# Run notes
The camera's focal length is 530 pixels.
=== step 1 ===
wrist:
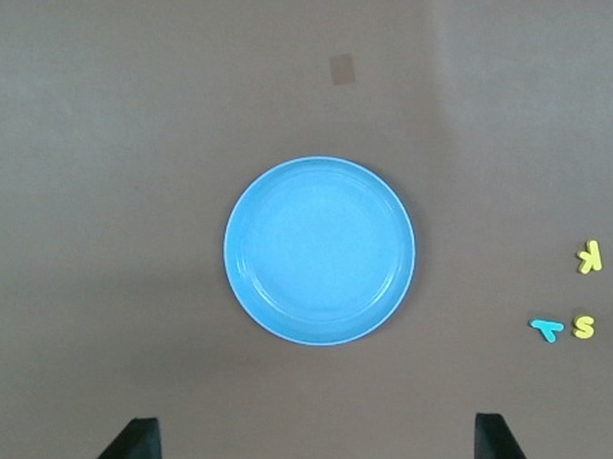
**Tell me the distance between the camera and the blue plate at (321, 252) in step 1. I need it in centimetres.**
56.8cm

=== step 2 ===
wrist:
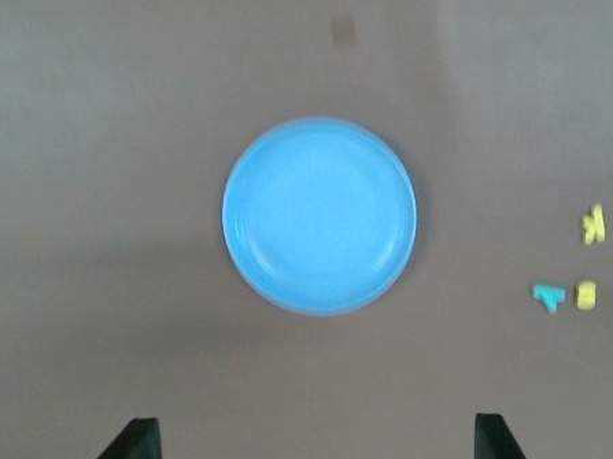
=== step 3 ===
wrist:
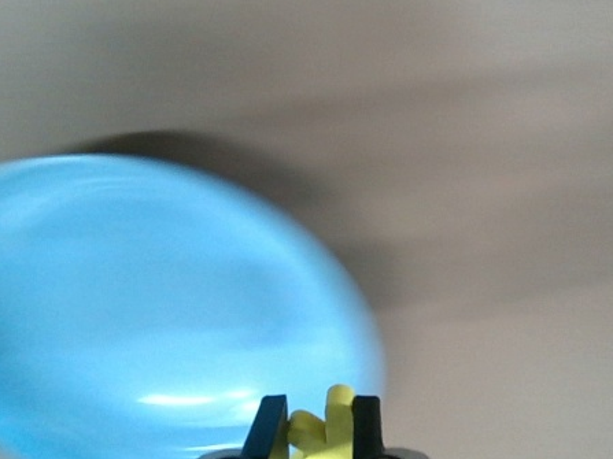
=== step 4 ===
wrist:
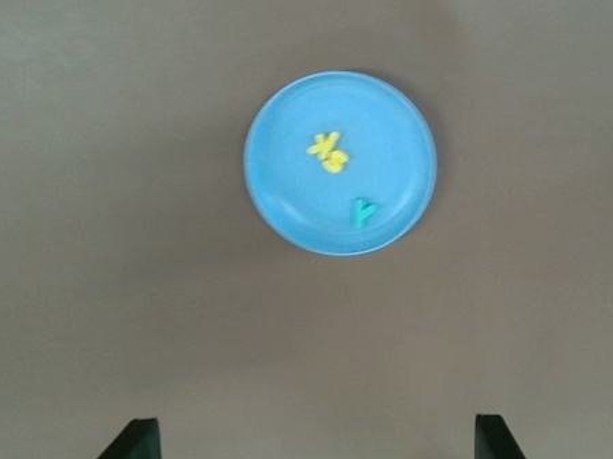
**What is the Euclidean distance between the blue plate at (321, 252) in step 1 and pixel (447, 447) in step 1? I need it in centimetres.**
26.3cm

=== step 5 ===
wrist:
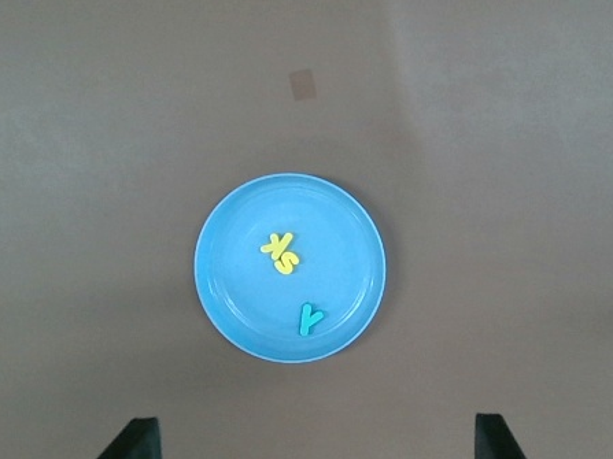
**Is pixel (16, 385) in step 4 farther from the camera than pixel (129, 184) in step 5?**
yes

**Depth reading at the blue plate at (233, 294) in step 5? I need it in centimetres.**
57.5cm

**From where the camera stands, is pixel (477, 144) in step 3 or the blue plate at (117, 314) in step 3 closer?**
pixel (477, 144) in step 3

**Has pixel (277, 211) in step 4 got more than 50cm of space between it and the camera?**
yes

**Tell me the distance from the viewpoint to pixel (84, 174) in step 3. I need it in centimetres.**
20.7cm

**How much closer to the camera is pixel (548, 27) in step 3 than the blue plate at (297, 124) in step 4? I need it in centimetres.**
38.9cm

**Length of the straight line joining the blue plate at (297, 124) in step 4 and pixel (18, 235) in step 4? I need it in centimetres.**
37.2cm

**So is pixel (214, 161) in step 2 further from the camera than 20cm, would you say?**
yes

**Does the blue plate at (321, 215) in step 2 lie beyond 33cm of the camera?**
yes

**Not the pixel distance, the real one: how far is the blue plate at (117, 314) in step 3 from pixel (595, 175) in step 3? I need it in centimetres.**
21.0cm

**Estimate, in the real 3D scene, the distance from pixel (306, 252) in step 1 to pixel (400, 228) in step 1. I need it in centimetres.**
10.4cm

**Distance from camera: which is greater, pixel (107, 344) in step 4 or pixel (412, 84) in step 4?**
pixel (107, 344) in step 4

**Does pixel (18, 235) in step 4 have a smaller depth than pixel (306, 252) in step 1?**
no

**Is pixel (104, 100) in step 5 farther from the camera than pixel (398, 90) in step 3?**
yes

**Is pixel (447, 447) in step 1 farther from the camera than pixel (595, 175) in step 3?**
yes

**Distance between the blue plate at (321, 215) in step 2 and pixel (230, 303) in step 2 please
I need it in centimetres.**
14.1cm

